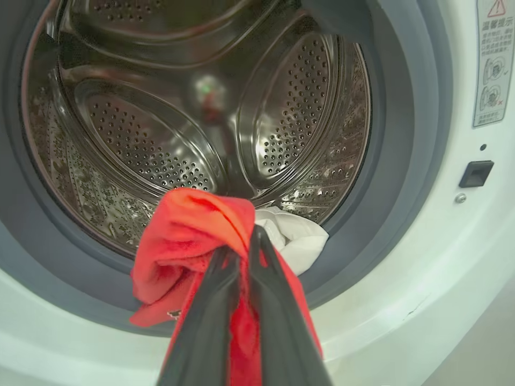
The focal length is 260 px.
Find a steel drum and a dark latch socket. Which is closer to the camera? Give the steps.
Steel drum: at (151, 134), depth ≈ 49.6 cm
Dark latch socket: at (477, 173), depth ≈ 18.8 cm
Depths: 18.8 < 49.6
Answer: dark latch socket
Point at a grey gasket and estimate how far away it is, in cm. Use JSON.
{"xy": [391, 160], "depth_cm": 18.8}
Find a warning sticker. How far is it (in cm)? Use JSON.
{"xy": [494, 65], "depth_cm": 14.6}
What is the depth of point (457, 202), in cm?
20.0
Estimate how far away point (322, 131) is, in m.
0.488
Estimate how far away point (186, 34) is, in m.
0.397
